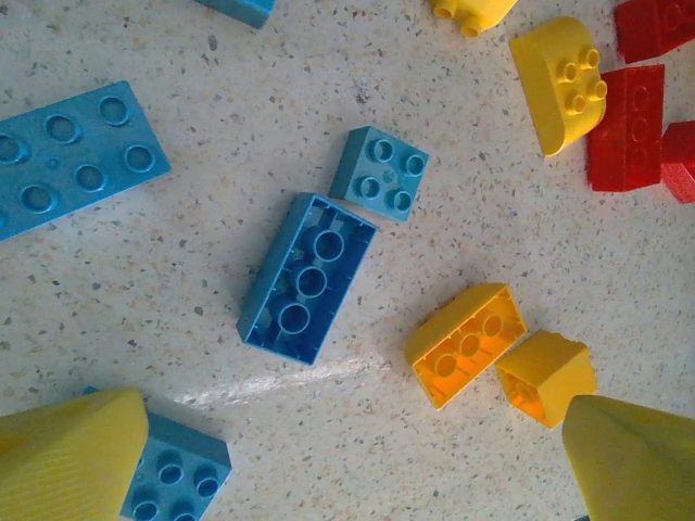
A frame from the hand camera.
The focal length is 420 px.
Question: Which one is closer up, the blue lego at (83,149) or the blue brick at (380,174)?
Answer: The blue lego

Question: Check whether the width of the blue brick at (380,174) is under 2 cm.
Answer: No

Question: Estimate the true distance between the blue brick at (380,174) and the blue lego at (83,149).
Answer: 0.107 m

